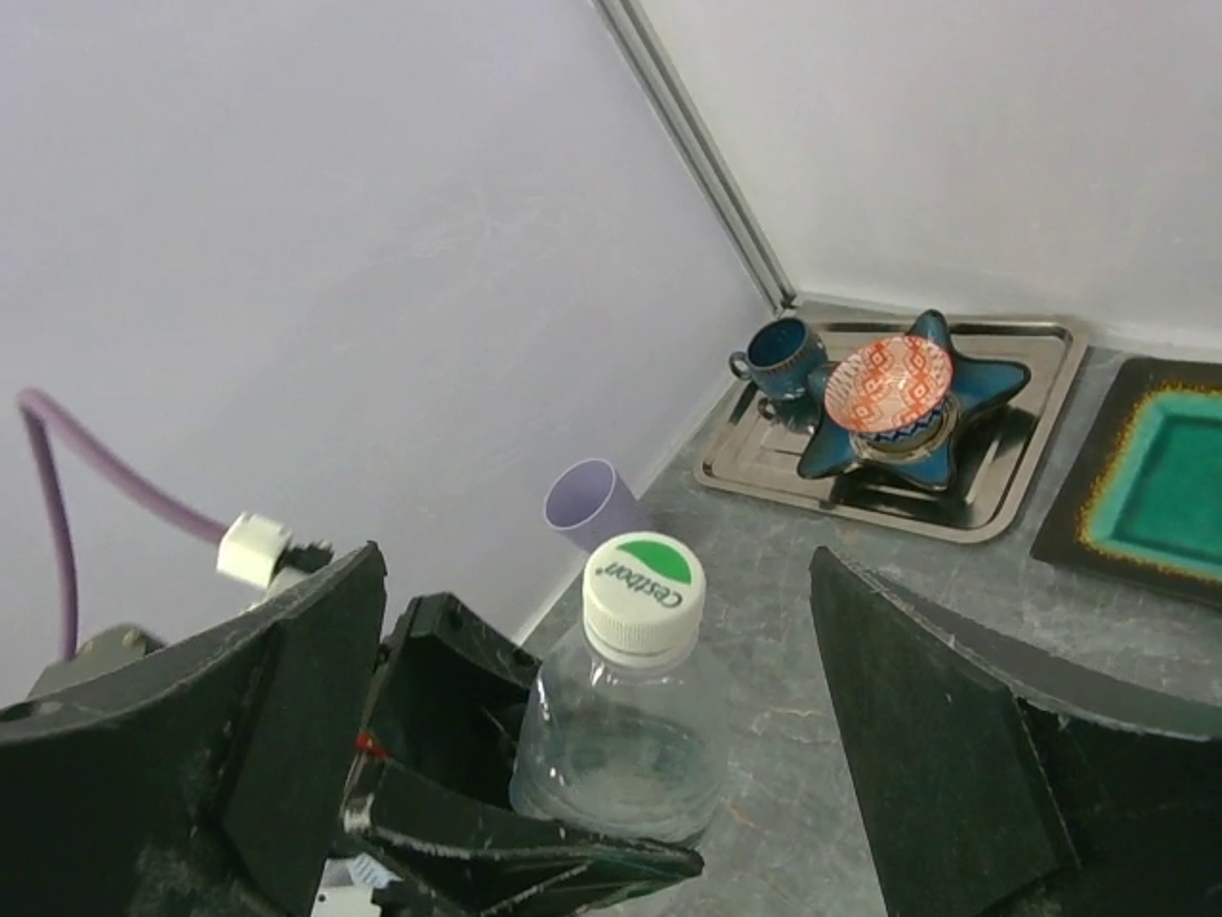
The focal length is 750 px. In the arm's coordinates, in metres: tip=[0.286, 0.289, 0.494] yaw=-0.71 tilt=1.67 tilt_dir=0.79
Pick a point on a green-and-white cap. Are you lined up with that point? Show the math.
Green-and-white cap: at (642, 583)
Going straight down, the gripper lands: below the image
Offset right in the image ~ -0.011 m
Offset up in the image ~ 0.025 m
Image right, in the arm's axes = (cos(yaw), sin(yaw)) = (cos(-0.71), sin(-0.71)) = (0.758, -0.652)
Image up, in the arm's axes = (-sin(yaw), cos(yaw)) = (0.652, 0.758)
Move = offset right * image right + offset up * image up = -0.011 * (0.758, -0.652) + 0.025 * (0.652, 0.758) = (0.008, 0.026) m
Target = tip + move = (0.286, 0.289) + (0.008, 0.026) = (0.294, 0.315) m
Length of the move = sqrt(0.008**2 + 0.026**2) = 0.027 m
Lined up (within 0.02 m)? 0.027 >= 0.02, so no
